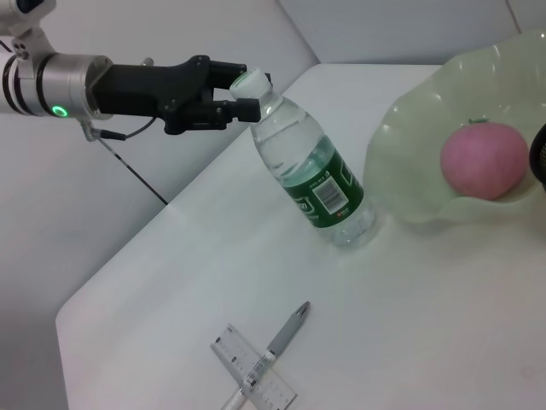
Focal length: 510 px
Operator: length the bottle please
Measure in mm.
Robot: 174 mm
Operator: Across, is the white cap bigger than 17 mm? Answer yes or no.
Robot: Yes
Operator: Could you tell me the width of the bottle in mm?
Robot: 56 mm
